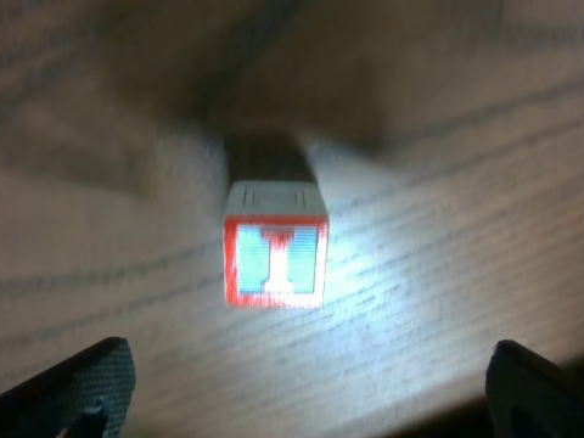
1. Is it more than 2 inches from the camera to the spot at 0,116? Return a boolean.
true
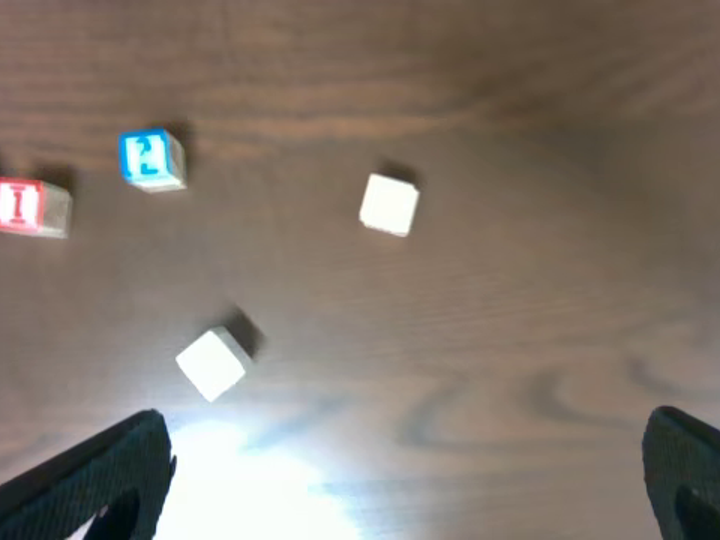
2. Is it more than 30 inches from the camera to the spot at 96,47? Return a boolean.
false
